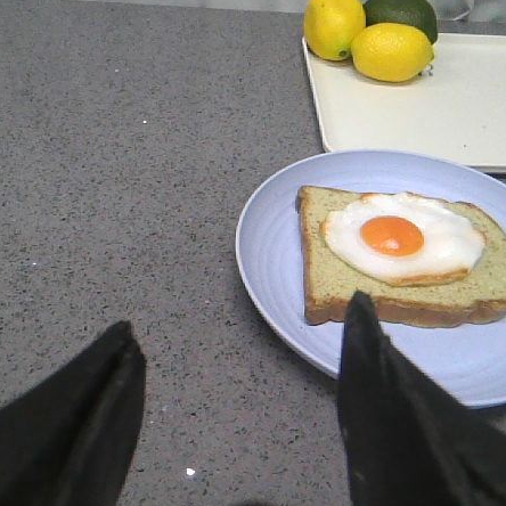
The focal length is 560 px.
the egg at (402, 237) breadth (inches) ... 4
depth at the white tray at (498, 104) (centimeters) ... 57
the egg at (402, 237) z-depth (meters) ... 0.36
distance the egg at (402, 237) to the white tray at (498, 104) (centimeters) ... 29
